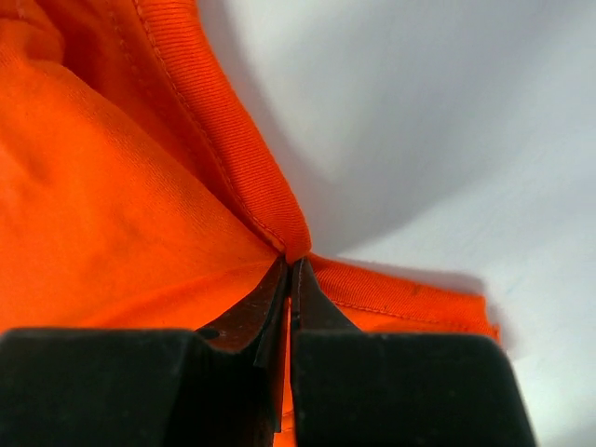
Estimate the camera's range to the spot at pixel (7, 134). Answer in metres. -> 0.115
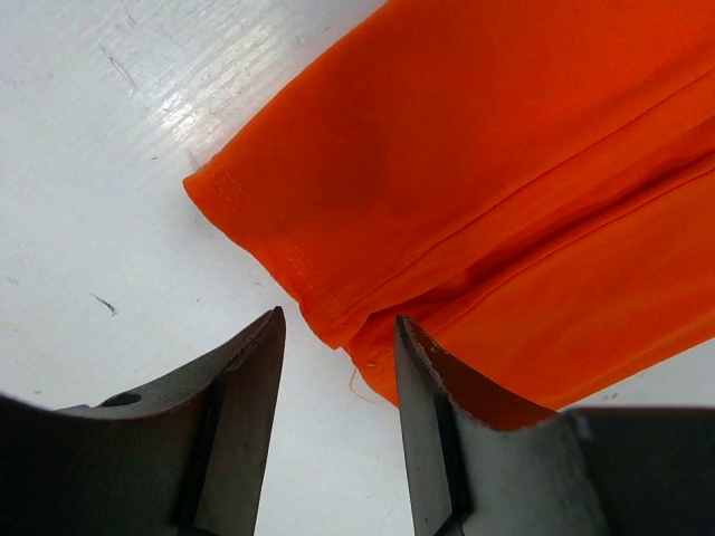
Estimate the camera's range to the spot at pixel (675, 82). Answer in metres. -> 0.167
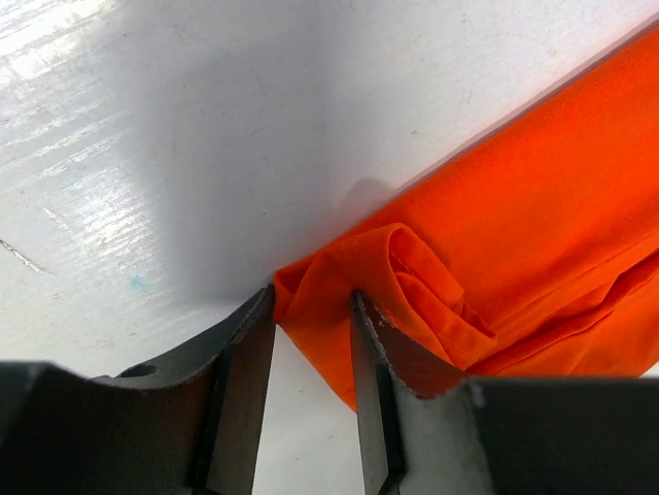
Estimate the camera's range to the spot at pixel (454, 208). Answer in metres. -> 0.152
